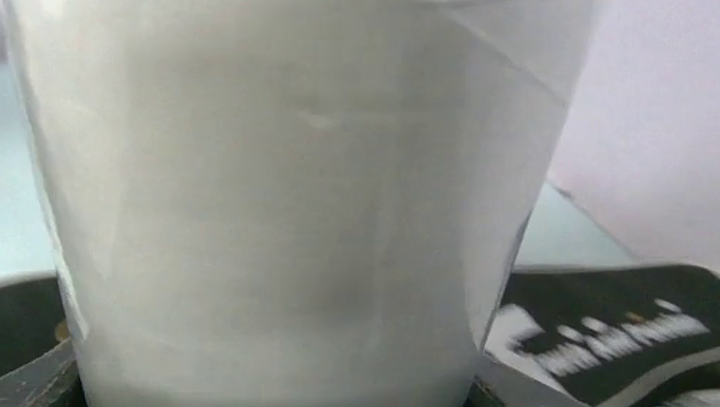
Estimate the camera's range to the spot at pixel column 568, row 165. Answer in m. Number only.
0.732
From the camera, how far is the spot at pixel column 613, row 52 (m)? Number only.
0.675
Tell me the distance between the camera and the spot at pixel column 706, row 175. Answer in m. Number only.
0.619
How do the spot at pixel column 638, row 98 and the spot at pixel column 233, row 293 compare, which is closer to the camera?
spot at pixel column 233, row 293
If I'm looking through this camera, how far away is the spot at pixel column 230, row 72 (m)? Number only.
0.051
